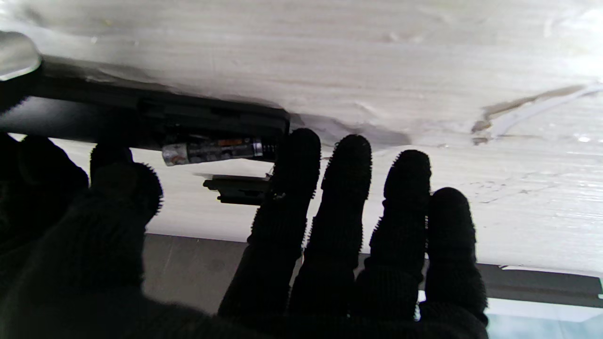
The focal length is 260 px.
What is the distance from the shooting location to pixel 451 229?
10.0cm

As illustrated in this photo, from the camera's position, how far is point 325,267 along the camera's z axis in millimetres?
87

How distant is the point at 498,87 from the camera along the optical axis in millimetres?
84

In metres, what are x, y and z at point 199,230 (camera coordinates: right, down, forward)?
(-0.144, 0.083, 0.363)

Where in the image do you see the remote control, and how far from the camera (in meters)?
[142,118], 0.092 meters

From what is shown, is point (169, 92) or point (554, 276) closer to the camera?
point (169, 92)

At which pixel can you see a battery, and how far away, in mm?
[212,150], 107 mm

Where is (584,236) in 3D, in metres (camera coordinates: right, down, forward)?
(0.260, 0.059, 0.229)

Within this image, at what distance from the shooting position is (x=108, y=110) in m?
0.090

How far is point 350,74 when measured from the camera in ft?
0.277

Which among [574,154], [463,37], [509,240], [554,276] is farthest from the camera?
[554,276]

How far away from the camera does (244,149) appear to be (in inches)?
4.23

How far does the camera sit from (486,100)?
3.52 inches

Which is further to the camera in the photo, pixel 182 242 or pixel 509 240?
pixel 182 242

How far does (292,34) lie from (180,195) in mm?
188

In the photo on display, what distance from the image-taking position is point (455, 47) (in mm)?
72

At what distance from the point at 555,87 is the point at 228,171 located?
156mm

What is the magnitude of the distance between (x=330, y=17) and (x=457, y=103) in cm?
5.7

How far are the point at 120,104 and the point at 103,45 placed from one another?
1.9 centimetres
